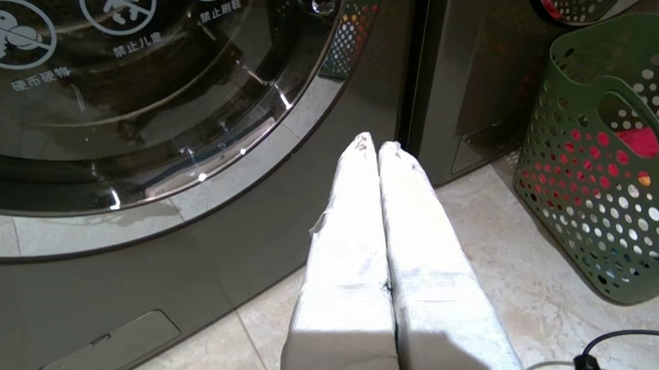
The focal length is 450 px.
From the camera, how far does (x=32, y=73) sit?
1.141ft

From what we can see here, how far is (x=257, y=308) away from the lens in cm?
75.4

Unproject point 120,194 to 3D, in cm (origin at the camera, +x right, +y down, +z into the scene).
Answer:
(-20.8, 1.0, 44.8)

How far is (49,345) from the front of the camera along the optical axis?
1.760 ft

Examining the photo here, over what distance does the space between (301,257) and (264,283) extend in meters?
0.075

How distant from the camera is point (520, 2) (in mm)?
608

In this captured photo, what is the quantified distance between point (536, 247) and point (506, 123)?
23.6cm

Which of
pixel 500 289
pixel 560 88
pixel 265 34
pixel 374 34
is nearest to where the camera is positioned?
pixel 265 34

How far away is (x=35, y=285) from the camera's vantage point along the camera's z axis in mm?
459

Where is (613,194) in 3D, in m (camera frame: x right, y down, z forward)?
(0.404, 0.013, 0.625)

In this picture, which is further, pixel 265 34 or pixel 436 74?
pixel 436 74

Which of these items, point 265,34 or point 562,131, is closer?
point 265,34

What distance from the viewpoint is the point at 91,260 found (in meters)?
0.479

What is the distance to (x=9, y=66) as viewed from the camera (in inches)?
13.20

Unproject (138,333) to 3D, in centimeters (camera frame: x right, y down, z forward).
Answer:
(-26.4, 20.5, 61.9)

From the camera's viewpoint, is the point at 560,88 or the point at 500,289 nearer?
the point at 560,88

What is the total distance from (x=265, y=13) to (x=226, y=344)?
0.523 metres

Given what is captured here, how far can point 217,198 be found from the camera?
51.2 cm

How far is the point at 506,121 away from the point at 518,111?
0.090ft

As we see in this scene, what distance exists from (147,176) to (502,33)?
51.3cm

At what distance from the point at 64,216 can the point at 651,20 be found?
88.8cm

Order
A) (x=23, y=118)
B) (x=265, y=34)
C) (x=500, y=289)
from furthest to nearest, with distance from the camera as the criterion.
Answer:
(x=500, y=289) > (x=265, y=34) > (x=23, y=118)

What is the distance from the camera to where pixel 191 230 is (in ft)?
1.761
